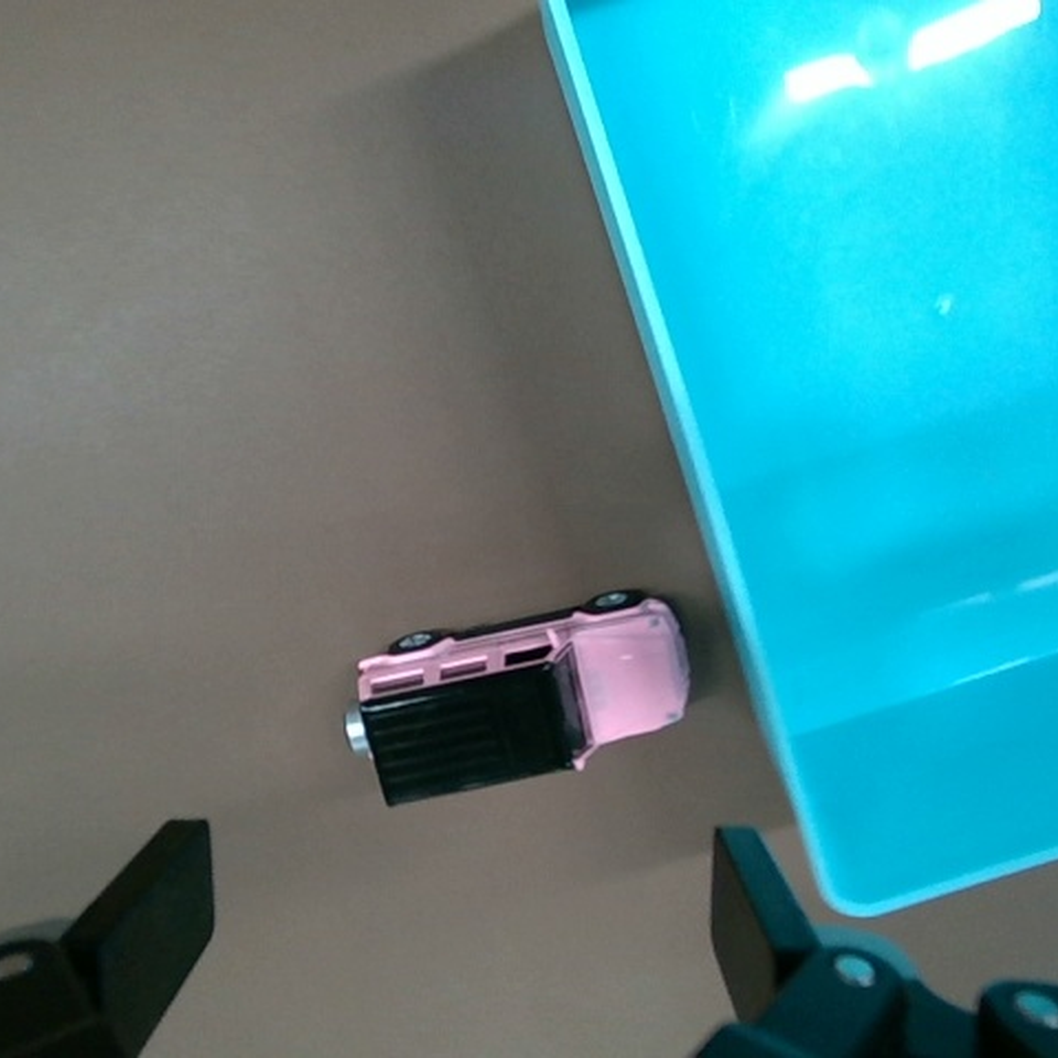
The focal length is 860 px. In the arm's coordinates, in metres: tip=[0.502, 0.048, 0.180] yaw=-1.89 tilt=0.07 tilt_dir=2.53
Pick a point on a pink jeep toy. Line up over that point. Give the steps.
Pink jeep toy: pixel (492, 704)
Going straight down, the gripper lands at: (503, 597)
Error right in the picture ≈ -0.003 m
Error up in the picture ≈ -0.027 m
Picture right, in the arm's axes = (cos(yaw), sin(yaw)) = (cos(-1.89), sin(-1.89)) = (-0.314, -0.949)
Picture up, in the arm's axes = (-sin(yaw), cos(yaw)) = (0.949, -0.314)
Move = error right × picture right + error up × picture up = -0.003 × (-0.314, -0.949) + (-0.027) × (0.949, -0.314) = (-0.025, 0.011) m
Goal = tip + move = (0.502, 0.048) + (-0.025, 0.011) = (0.477, 0.059) m
Length of the move = √((-0.025)² + 0.011²) = 0.027 m
Already lined up (within 0.02 m)? 0.027 ≥ 0.02, so no
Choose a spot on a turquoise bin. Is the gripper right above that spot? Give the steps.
Turquoise bin: pixel (920, 230)
Going straight down, the gripper lands at: (503, 597)
Error right in the picture ≈ 0.157 m
Error up in the picture ≈ 0.140 m
Picture right, in the arm's axes = (cos(yaw), sin(yaw)) = (cos(-1.89), sin(-1.89)) = (-0.314, -0.949)
Picture up, in the arm's axes = (-sin(yaw), cos(yaw)) = (0.949, -0.314)
Move = error right × picture right + error up × picture up = 0.157 × (-0.314, -0.949) + 0.140 × (0.949, -0.314) = (0.084, -0.193) m
Goal = tip + move = (0.502, 0.048) + (0.084, -0.193) = (0.586, -0.145) m
Length of the move = √(0.084² + (-0.193)²) = 0.210 m
Lined up (within 0.02 m)? 0.210 ≥ 0.02, so no
